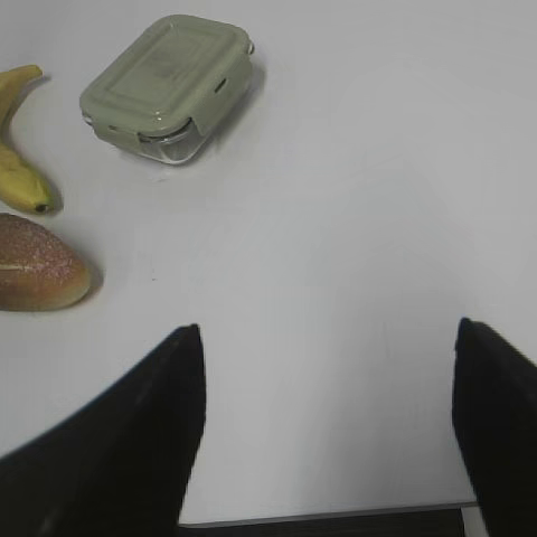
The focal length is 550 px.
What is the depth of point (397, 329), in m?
0.357
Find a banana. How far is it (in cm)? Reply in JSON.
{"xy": [1, 170], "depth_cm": 43.7}
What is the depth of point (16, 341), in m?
0.383
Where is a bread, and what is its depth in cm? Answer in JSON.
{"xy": [26, 271], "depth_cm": 35.7}
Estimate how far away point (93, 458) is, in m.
0.072
